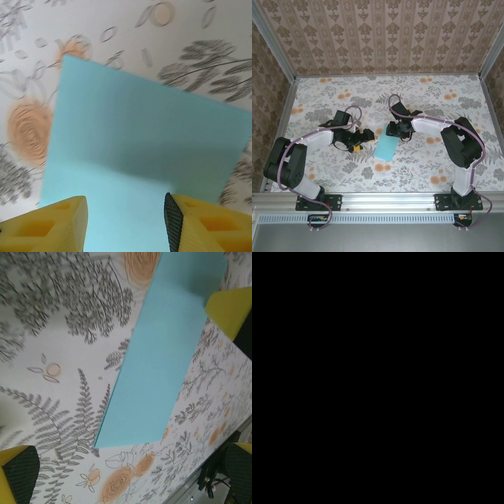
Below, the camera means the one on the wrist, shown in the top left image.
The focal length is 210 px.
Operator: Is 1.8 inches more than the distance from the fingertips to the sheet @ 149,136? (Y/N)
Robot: Y
